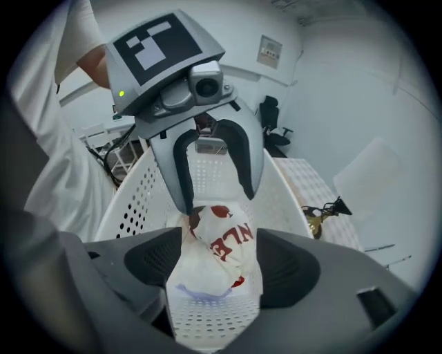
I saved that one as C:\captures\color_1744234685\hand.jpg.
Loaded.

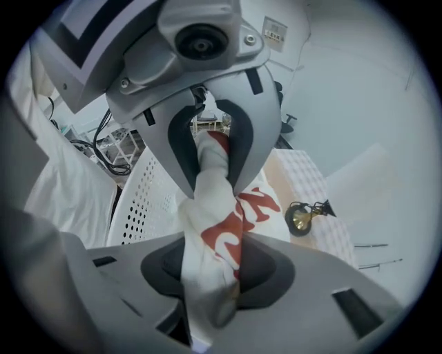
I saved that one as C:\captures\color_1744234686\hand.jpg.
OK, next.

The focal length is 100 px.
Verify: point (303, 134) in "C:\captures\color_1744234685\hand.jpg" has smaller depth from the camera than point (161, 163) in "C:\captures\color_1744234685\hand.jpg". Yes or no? no
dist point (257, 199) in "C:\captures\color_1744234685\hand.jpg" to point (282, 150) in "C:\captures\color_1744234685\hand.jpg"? ~231.5 cm
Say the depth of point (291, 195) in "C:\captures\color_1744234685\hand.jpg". ~14.6 cm
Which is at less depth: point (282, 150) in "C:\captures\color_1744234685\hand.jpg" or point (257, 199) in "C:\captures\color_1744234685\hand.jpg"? point (257, 199) in "C:\captures\color_1744234685\hand.jpg"
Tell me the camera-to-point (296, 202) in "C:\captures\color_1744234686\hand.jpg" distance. ~38.6 cm
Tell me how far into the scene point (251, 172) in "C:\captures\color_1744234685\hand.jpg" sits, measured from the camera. ~11.9 cm
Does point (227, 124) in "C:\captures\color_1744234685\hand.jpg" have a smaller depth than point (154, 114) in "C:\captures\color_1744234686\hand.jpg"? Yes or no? no
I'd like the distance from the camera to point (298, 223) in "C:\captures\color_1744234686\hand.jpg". ~31.9 cm
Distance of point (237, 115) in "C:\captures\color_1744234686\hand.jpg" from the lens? ~7.7 cm
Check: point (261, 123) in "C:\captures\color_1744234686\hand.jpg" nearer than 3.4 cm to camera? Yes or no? no
